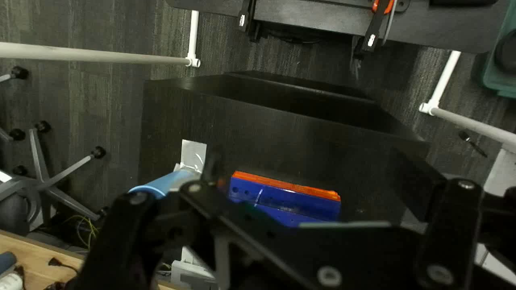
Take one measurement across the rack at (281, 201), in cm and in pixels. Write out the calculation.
True size ≈ 19.1 cm
Edges: (228, 191), (339, 214)
Apparent size = √((339 − 228)² + (214 − 191)²) = 113 px
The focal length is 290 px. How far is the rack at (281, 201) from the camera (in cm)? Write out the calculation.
Distance = focal length × true size / apparent size = 290 × 19.1 / 113 = 49.0 cm
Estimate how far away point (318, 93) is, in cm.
73.4
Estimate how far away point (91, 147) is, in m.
1.724
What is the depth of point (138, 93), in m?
1.574
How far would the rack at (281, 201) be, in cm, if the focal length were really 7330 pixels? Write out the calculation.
Distance = focal length × true size / apparent size = 7330 × 19.1 / 113 = 1239.0 cm
